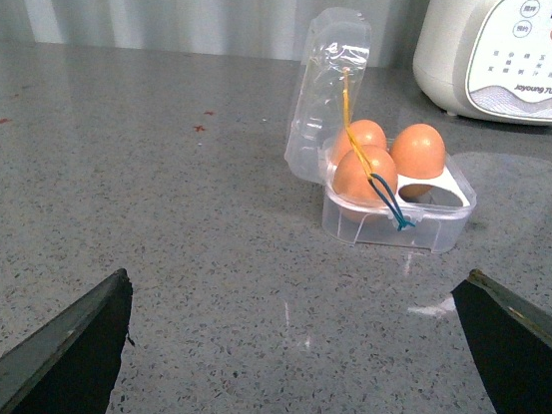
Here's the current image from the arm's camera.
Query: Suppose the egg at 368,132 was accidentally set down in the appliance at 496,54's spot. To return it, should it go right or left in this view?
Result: left
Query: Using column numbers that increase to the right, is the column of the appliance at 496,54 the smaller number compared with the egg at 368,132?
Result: no
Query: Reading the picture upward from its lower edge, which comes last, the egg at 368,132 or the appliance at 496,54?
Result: the appliance
